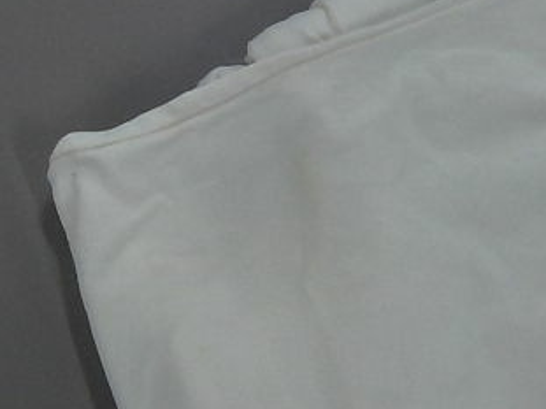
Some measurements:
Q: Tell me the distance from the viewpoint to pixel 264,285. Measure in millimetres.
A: Roughly 251 mm.
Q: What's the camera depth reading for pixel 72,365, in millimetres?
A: About 240 mm from the camera.
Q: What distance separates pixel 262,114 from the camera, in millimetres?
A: Maybe 256 mm.
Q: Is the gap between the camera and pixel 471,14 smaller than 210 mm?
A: no
